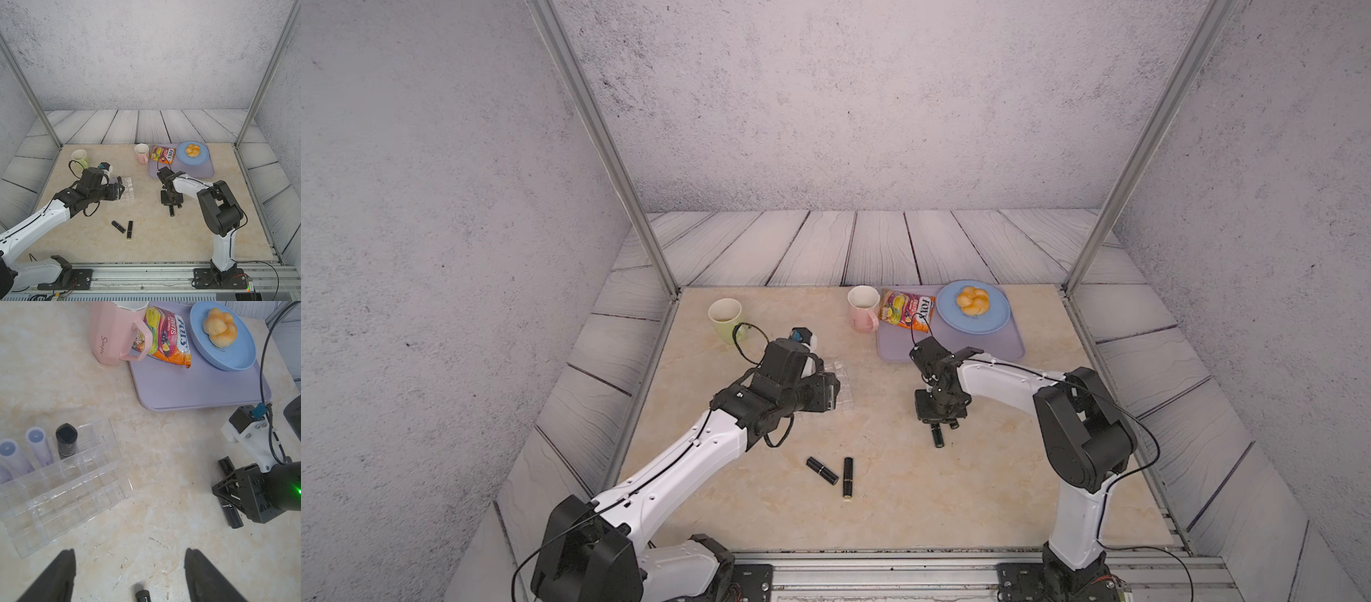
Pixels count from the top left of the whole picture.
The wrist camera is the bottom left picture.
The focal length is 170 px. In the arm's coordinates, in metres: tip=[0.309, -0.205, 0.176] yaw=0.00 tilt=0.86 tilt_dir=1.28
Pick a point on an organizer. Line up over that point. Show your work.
Organizer: pixel (43, 522)
Where the gripper would land: (87, 535)
Gap right in the image ≈ -0.058 m
Gap up in the image ≈ 0.016 m
Image right, in the arm's axes = (cos(yaw), sin(yaw)) = (cos(0.00), sin(0.00)) = (1.000, 0.000)
Image up, in the arm's axes = (-sin(yaw), cos(yaw)) = (0.000, 1.000)
Move = gap right × image right + gap up × image up = -0.058 × (1.000, 0.000) + 0.016 × (0.000, 1.000) = (-0.058, 0.016) m
Target = tip + move = (0.309, -0.205) + (-0.058, 0.016) = (0.251, -0.189) m
Distance to move = √((-0.058)² + 0.016²) = 0.060 m
Lined up to begin with (within 0.02 m)? 0.060 ≥ 0.02, so no
